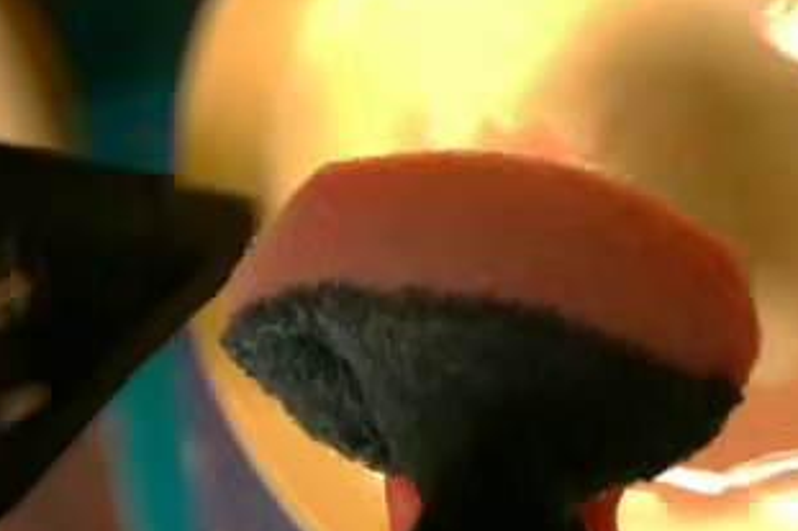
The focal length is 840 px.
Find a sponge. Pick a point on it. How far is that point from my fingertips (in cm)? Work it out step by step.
Where the fingertips would meet: pixel (493, 528), depth ≈ 9.5 cm
Sponge: pixel (493, 329), depth ≈ 7.5 cm
Forward = object depth - fingertip depth = 7.5 - 9.5 = -2.0 cm
Right of the fingertips ≈ 0.0 cm
Down from the fingertips ≈ -2.5 cm
Straight-line distance = √(forward² + right² + down²) = √((-2.0)² + 0.0² + (-2.5)²) = 3.2 cm
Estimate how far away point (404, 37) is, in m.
0.184
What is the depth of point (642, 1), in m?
0.159
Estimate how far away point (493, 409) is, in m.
0.076
